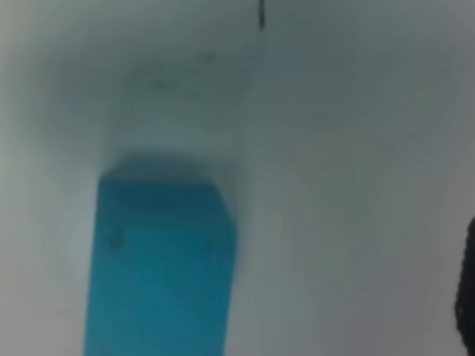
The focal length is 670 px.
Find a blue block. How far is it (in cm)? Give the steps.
Location: (163, 262)
Opposite edges: (93, 265), (233, 275)
Size in pixels = sqrt((233 - 93)^2 + (275 - 265)^2) = 140 px
Real size: about 3.8 cm
Depth = focal length * real size / size in pixels = 670 * 3.8 / 140 = 18.2 cm
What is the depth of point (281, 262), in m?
0.22
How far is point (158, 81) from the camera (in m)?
0.21
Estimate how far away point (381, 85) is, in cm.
21.7
